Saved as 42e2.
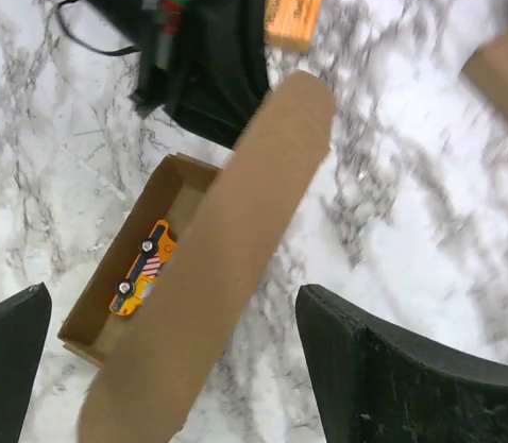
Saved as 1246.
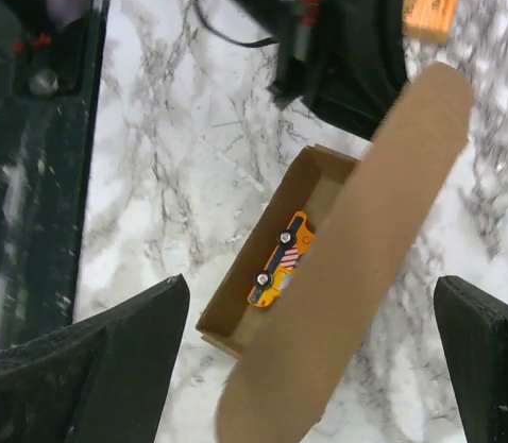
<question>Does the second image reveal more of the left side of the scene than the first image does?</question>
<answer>Yes.</answer>
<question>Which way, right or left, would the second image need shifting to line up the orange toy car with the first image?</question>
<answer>Left.</answer>
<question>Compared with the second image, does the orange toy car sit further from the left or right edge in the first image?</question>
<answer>Right.</answer>
